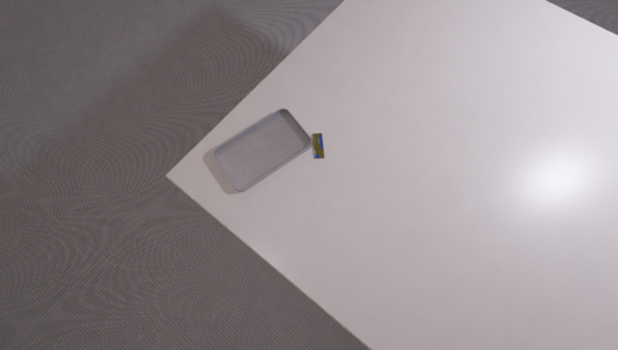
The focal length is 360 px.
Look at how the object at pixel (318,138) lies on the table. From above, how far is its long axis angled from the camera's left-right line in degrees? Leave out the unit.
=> 85
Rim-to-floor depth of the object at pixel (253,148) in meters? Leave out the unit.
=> 0.013
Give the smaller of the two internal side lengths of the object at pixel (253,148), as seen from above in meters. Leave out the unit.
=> 0.132
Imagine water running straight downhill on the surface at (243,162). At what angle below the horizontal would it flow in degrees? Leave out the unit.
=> 0
